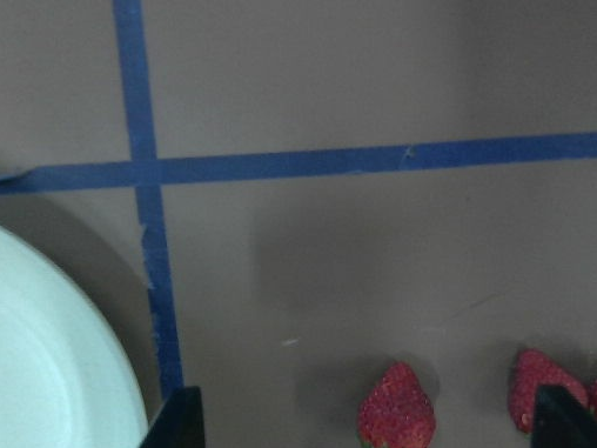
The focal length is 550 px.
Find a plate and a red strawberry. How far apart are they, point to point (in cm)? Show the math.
Plate: pixel (41, 399), depth ≈ 22.1 cm
Red strawberry: pixel (396, 416), depth ≈ 21.0 cm
Gap in the image plane ≈ 14.1 cm
Depth gap = 22.1 - 21.0 = 1.1 cm
Total distance = sqrt(gap in the image plane^2 + depth gap^2) = sqrt(14.1^2 + 1.1^2) = 14.1 cm
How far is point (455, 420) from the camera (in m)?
0.239
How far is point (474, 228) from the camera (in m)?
0.216
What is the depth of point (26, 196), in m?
0.206
